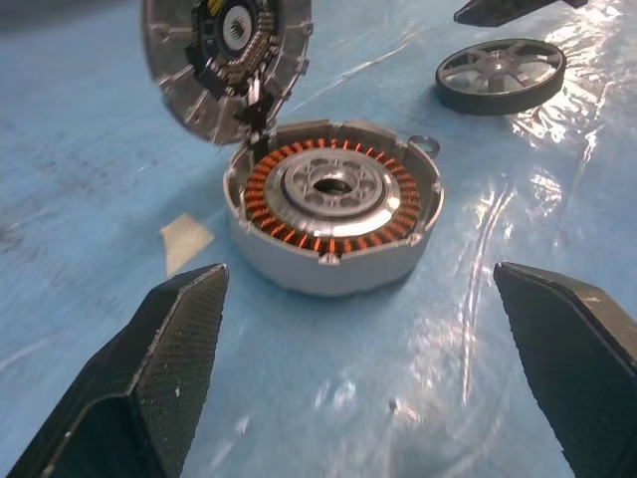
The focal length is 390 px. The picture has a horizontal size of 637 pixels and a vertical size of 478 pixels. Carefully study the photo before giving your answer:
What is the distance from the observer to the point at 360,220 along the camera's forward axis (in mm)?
163

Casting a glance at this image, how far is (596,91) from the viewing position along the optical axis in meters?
0.313

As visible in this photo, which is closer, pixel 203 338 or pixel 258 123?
pixel 203 338

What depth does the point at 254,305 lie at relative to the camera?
0.166 metres

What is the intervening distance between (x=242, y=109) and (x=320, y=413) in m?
0.130

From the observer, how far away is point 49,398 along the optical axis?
138 millimetres

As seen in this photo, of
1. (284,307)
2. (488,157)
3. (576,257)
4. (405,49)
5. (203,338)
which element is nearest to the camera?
(203,338)

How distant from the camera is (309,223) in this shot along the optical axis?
0.161 m

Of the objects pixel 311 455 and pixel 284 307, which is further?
pixel 284 307

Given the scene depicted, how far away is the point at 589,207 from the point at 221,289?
21.4cm

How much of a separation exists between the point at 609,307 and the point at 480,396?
86 millimetres

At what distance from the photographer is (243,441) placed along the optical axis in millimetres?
131

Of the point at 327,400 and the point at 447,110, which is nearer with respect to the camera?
the point at 327,400

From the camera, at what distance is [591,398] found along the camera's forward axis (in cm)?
6.8

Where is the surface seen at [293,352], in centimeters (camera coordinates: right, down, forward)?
(-1.1, 4.2, 15.2)

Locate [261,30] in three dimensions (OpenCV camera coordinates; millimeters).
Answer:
(-26, -93, 172)

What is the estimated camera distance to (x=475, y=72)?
28.8cm

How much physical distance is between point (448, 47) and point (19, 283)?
36.8cm

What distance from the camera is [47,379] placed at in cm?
14.3

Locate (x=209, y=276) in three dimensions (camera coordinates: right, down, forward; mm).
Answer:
(-26, 8, 93)

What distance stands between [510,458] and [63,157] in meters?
0.264

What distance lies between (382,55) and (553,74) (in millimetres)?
140

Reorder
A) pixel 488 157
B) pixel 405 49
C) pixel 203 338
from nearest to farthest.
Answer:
pixel 203 338
pixel 488 157
pixel 405 49
